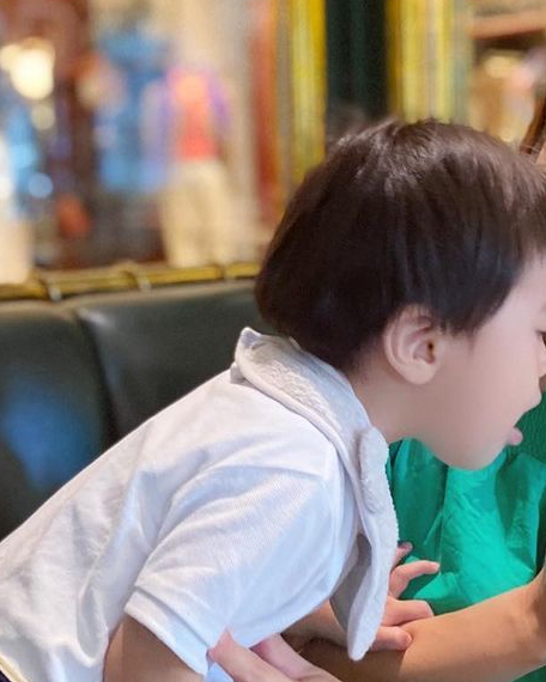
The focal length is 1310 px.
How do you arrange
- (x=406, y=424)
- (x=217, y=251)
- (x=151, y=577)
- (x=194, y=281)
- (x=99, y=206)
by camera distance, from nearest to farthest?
(x=151, y=577)
(x=406, y=424)
(x=194, y=281)
(x=217, y=251)
(x=99, y=206)

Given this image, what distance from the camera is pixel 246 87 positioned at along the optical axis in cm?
359

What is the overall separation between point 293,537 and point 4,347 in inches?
23.0

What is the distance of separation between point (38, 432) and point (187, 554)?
549mm

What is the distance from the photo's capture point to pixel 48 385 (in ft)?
4.54

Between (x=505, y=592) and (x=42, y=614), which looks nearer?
(x=42, y=614)

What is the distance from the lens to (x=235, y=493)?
878 mm

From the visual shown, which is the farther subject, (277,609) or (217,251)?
(217,251)

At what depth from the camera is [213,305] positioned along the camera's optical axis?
1.61 metres

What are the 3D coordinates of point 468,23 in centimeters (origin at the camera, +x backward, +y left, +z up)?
(-229, -34, 56)

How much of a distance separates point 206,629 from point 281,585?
85mm

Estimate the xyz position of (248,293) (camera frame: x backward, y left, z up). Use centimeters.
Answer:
(-167, 3, 6)

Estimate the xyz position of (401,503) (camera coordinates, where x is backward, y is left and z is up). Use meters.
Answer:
(-1.25, -0.12, -0.15)

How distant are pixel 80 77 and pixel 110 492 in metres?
8.15

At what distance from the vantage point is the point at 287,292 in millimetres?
969

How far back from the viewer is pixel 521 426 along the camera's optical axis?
4.07ft

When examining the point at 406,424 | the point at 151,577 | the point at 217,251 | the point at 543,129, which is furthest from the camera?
the point at 217,251

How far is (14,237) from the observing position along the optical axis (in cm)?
757

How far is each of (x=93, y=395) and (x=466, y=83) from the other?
1110 mm

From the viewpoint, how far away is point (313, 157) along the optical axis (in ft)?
7.14

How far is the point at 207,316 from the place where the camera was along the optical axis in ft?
5.20

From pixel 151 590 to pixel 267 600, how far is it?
10 cm
